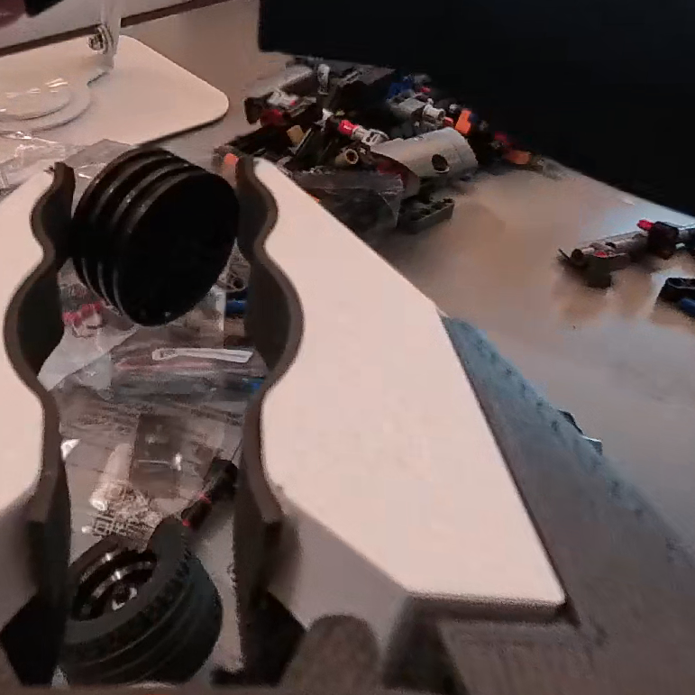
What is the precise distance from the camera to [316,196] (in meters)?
0.319

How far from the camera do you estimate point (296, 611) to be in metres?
0.081

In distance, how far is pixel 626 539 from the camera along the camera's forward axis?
79mm

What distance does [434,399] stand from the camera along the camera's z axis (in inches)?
3.47

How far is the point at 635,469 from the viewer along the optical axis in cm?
28.4

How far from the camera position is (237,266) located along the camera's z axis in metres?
0.317

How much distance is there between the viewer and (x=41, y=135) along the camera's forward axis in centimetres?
38.7

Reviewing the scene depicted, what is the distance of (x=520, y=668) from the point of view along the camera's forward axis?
67mm

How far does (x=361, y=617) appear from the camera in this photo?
7.0cm
